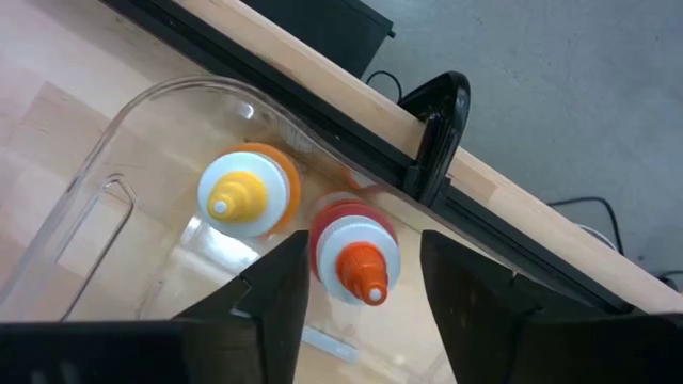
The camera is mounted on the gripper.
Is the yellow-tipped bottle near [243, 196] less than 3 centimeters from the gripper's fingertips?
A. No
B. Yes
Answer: A
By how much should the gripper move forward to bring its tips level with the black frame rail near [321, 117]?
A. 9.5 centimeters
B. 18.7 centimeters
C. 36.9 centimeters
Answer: A
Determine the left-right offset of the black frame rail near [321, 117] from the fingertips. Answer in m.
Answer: left 0.020 meters
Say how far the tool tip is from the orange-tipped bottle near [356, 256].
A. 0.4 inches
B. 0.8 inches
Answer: A
